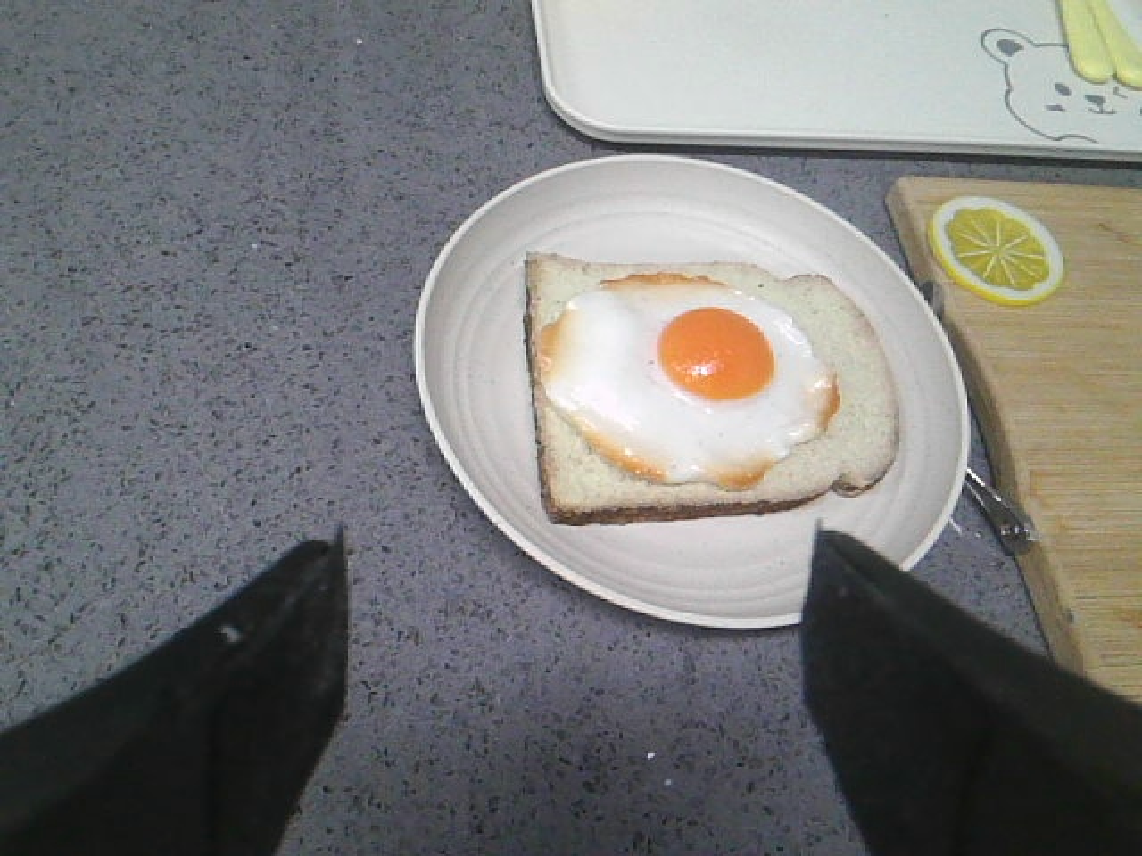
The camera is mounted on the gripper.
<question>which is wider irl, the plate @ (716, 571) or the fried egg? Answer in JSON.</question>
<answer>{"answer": "plate"}</answer>
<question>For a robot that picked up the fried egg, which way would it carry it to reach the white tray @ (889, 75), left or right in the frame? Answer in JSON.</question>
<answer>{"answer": "right"}</answer>
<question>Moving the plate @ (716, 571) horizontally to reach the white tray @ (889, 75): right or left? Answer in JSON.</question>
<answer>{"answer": "right"}</answer>
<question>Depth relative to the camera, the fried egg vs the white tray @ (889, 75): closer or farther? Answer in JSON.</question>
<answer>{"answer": "closer"}</answer>
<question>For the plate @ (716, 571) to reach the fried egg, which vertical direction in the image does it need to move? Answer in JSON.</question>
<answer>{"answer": "up"}</answer>
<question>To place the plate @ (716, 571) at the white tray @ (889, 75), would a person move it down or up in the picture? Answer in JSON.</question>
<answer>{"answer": "up"}</answer>
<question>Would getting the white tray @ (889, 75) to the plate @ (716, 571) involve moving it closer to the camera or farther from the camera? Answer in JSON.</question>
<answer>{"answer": "closer"}</answer>
